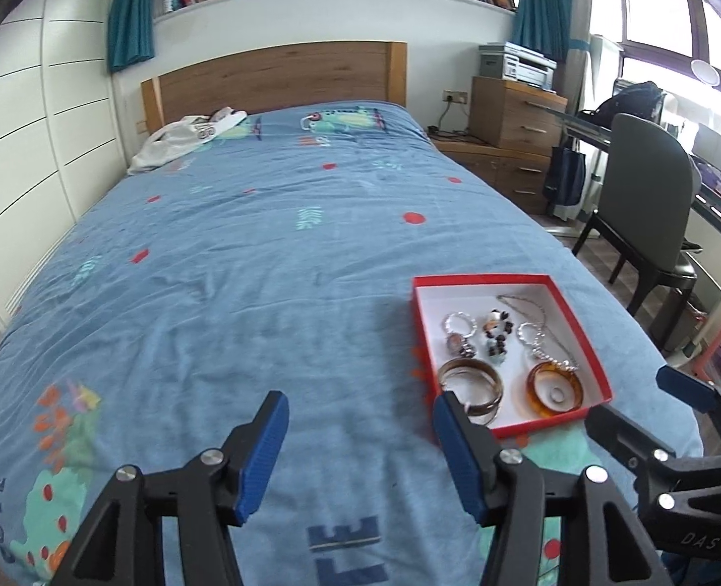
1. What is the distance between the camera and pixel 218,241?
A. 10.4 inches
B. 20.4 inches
B.
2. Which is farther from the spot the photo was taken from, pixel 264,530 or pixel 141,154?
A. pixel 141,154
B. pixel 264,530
A.
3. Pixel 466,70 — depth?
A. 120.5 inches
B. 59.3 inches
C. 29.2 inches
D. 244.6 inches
B.
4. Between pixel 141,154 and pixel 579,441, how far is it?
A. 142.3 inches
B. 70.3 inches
B.
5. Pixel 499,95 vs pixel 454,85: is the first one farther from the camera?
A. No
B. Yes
A.
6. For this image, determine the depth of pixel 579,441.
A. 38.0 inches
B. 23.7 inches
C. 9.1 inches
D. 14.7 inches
C.
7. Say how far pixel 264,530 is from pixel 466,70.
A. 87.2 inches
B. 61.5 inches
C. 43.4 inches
A.
